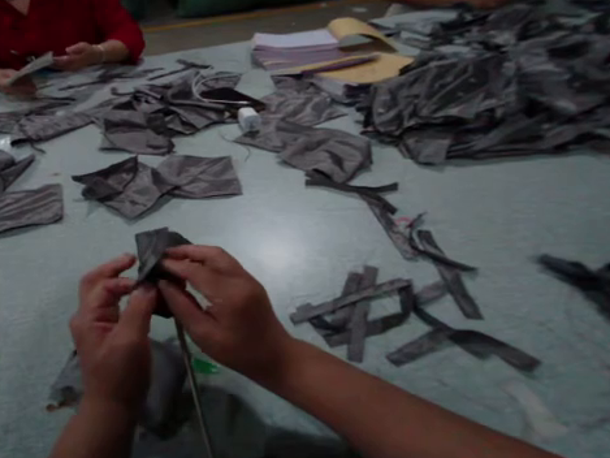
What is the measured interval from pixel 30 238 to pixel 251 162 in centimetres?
37.5

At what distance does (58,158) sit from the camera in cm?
61.0

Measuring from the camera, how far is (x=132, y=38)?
0.903 meters

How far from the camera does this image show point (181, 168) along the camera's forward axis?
1.980 feet

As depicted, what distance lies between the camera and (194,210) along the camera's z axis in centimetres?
55.1

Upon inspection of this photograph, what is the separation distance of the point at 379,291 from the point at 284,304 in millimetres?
102

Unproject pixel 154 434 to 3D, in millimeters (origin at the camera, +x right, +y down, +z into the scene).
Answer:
(-126, 228, 347)

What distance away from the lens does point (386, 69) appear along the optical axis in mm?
893

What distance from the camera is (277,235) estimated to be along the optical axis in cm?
53.6

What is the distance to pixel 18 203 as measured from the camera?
20.23 inches

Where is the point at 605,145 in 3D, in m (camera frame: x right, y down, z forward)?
(0.423, -0.172, 0.740)

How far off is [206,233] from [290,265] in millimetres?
117

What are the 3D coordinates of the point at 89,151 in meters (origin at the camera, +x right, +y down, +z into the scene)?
(-0.383, -0.182, 0.638)

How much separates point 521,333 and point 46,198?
61.1cm

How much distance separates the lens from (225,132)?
0.709 m

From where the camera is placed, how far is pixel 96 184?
521 millimetres

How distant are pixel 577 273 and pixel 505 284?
0.062m
